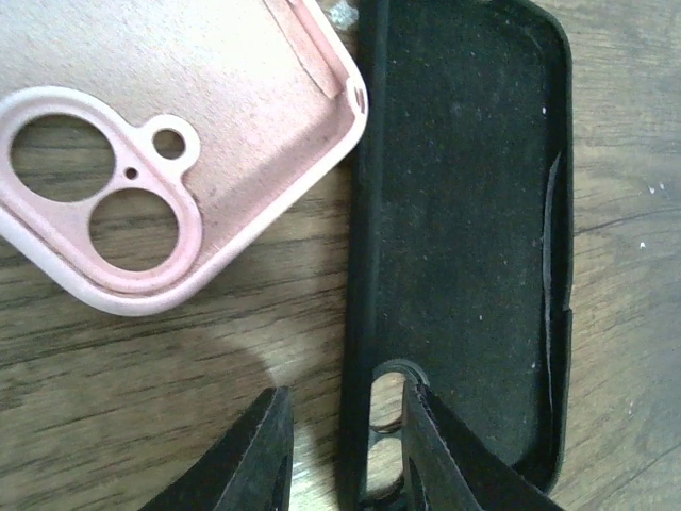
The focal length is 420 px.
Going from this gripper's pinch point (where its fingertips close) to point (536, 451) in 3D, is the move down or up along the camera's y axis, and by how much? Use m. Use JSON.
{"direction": "down", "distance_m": 0.029}

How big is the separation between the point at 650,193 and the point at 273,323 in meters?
0.171

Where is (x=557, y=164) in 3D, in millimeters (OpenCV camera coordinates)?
(70, -31, 136)

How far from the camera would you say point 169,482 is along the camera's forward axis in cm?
8.7

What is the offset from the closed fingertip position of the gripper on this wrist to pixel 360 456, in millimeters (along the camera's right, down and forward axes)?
(3, 13, 6)

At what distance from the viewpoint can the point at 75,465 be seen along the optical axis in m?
0.079

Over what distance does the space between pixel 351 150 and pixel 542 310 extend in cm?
8.4

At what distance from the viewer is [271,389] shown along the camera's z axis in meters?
0.090

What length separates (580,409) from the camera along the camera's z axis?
0.152 meters

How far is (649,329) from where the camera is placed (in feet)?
0.571

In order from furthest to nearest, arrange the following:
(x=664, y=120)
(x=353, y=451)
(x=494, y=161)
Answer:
(x=664, y=120) → (x=494, y=161) → (x=353, y=451)

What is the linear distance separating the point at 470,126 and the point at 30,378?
0.401 ft

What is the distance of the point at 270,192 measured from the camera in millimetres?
94

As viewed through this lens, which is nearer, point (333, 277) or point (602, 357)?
point (333, 277)

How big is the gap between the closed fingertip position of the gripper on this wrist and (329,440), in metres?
0.015

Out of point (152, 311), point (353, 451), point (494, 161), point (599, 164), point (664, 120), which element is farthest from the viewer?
point (664, 120)

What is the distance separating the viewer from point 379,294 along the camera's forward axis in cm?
10.6

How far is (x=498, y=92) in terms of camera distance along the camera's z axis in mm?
128

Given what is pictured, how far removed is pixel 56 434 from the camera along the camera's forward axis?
3.07 inches

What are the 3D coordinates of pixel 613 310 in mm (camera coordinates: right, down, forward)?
(105, 20, 162)

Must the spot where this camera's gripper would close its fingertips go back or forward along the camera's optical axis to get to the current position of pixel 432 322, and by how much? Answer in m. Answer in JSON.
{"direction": "forward", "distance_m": 0.020}

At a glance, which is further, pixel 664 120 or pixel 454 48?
pixel 664 120

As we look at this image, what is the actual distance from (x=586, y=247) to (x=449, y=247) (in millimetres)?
71

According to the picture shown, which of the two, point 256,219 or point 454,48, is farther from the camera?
point 454,48

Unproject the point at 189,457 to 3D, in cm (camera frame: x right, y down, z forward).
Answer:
(-3.3, 4.3, 8.9)

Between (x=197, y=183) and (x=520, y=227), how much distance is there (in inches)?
3.85

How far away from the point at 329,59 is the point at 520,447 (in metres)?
0.129
